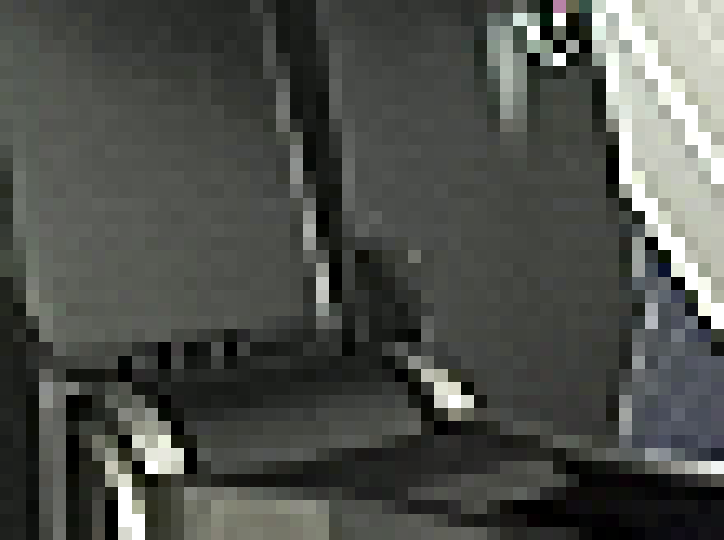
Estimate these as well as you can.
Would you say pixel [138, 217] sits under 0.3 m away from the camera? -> nope
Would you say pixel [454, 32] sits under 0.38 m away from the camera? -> nope
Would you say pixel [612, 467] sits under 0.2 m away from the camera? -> nope
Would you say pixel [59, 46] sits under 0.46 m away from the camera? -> nope
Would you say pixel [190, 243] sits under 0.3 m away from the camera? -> nope
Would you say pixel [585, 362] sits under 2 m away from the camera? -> yep
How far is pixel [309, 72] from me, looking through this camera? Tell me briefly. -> 0.645 m.
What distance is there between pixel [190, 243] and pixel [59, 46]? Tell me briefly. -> Straight line: 0.121 m.
